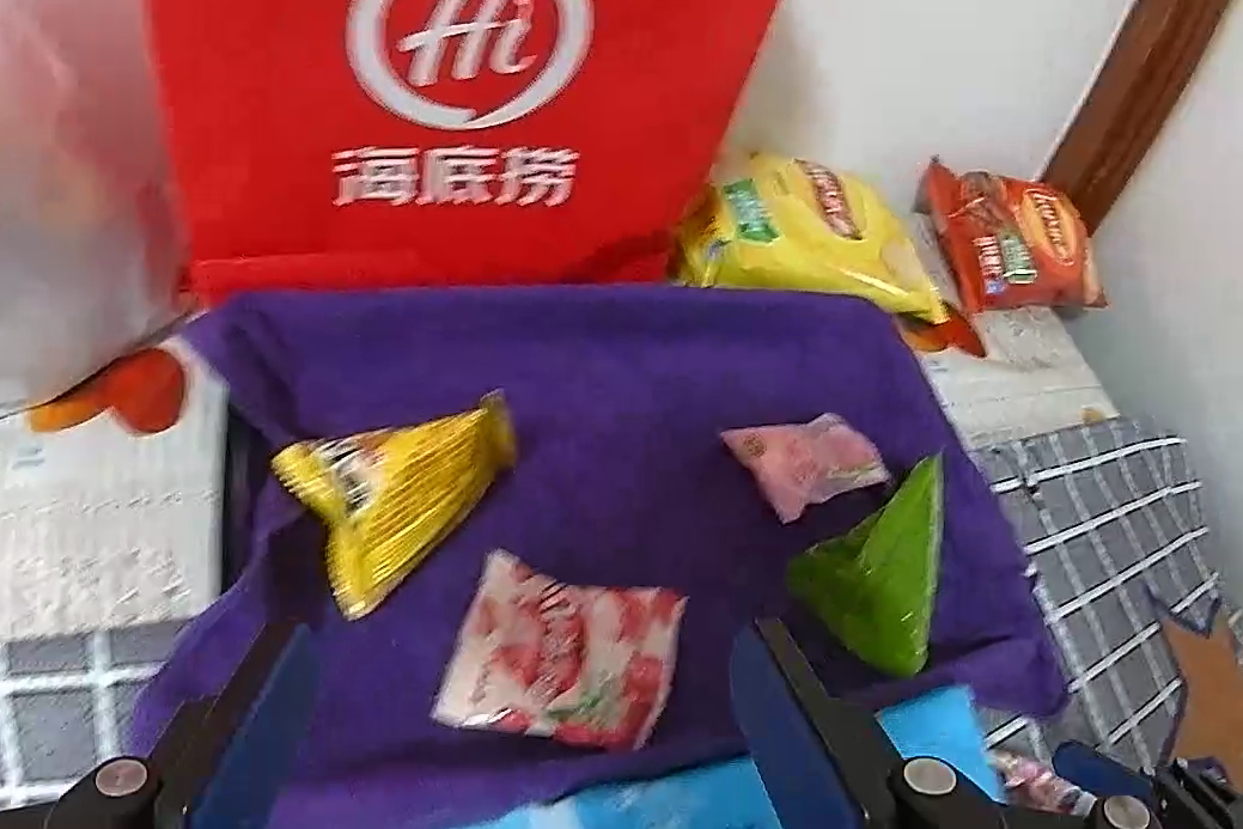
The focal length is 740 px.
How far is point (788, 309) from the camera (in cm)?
35.8
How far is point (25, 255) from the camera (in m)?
0.226
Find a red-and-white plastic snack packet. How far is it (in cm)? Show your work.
Pixel: (573, 664)
Opposite edges: (460, 634), (670, 683)
Size in the image = sqrt((670 - 460)**2 + (683 - 634)**2) = 216 px
Physical size ~ 7.5 cm
Distance from the camera = focal length * physical size / size in the image = 740 * 7.5 / 216 = 25.7 cm
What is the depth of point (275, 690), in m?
0.094
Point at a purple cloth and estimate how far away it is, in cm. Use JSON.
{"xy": [620, 383], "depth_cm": 34.3}
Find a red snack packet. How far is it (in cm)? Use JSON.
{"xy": [1012, 237], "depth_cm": 44.4}
